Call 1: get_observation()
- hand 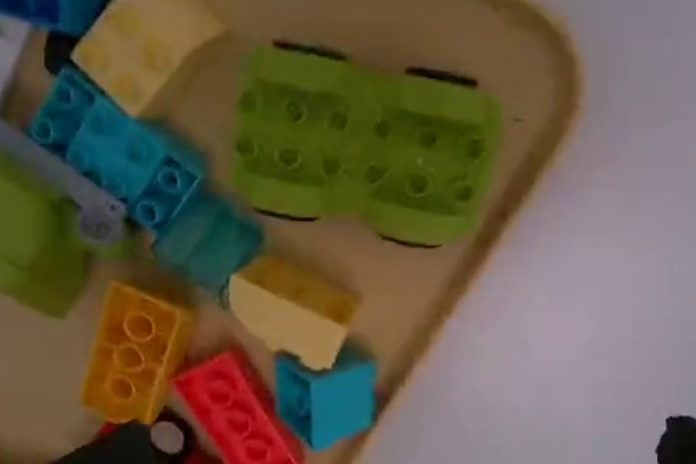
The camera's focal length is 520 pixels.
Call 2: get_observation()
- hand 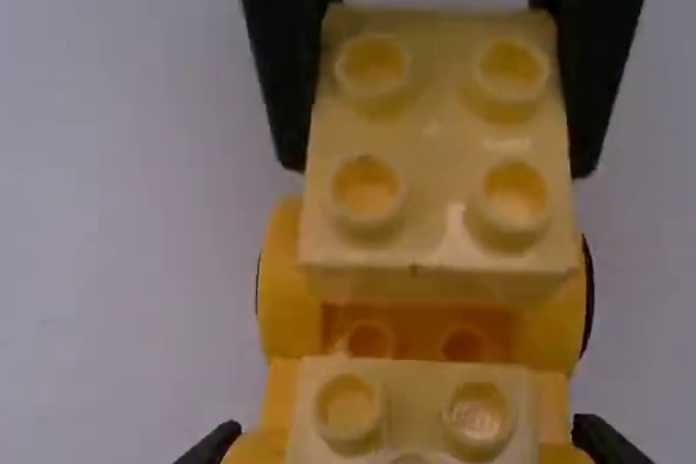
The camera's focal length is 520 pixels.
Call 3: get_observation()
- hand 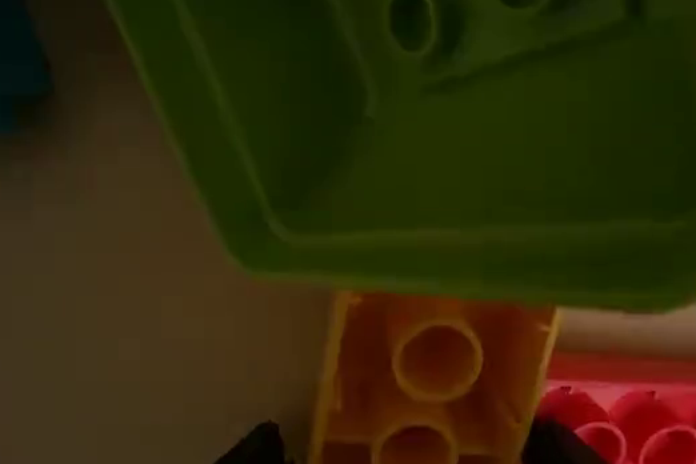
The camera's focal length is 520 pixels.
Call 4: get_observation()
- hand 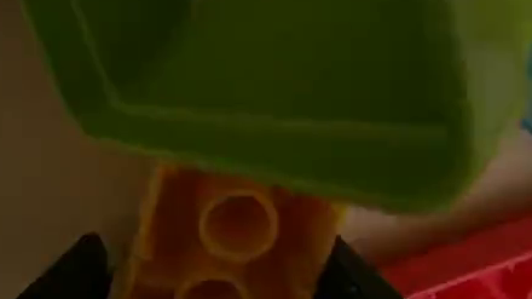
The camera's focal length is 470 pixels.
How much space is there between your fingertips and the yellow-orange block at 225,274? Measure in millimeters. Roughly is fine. 20 mm
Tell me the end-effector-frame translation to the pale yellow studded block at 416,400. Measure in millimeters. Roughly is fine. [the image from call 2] right by 1 mm, up by 29 mm, back by 21 mm
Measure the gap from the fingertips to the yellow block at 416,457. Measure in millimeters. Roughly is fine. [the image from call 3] 15 mm
